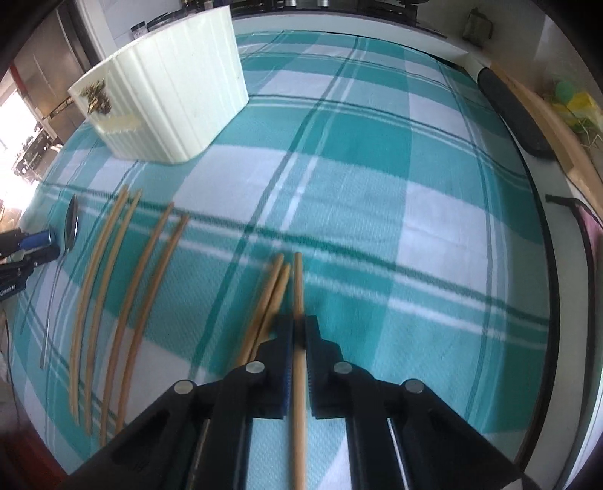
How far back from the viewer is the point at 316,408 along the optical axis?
2.64 inches

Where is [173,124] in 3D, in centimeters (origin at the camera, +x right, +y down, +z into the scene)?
(-9.9, -10.9, 14.4)

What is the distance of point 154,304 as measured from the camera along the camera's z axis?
5.38 inches

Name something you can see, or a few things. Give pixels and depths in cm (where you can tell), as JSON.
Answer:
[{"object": "dark roll", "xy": [512, 109]}, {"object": "holder", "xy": [169, 94], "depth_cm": 12.0}, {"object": "wooden board", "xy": [546, 112]}]

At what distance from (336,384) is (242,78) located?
0.266m

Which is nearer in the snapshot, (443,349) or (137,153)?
(443,349)

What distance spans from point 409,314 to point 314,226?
0.271 ft

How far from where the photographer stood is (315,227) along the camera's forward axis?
0.150 m

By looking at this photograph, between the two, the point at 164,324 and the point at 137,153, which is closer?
the point at 164,324

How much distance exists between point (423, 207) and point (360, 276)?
0.248 ft

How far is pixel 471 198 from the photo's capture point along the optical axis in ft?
0.503

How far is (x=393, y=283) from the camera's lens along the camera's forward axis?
133 millimetres

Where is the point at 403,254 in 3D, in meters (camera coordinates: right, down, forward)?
(0.069, -0.004, 0.139)

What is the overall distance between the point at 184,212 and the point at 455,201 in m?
0.217

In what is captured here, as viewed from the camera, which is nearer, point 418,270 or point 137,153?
point 418,270

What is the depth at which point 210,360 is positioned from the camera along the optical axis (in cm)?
12.3

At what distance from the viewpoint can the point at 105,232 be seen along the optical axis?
6.25 inches

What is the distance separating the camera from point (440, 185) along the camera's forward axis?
15.9 centimetres
